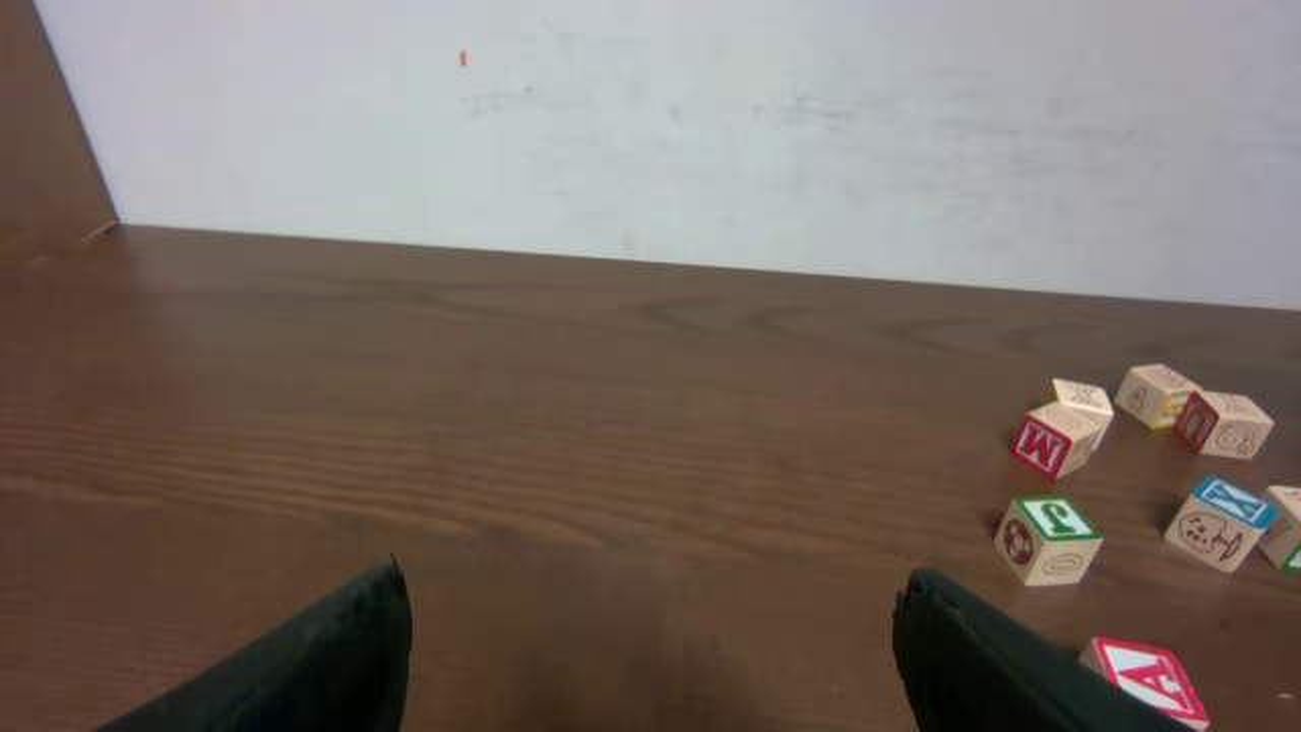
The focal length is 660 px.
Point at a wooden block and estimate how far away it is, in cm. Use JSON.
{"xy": [1045, 539], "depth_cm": 29.4}
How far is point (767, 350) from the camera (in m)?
0.485
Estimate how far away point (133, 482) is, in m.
0.336
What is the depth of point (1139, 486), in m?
0.375
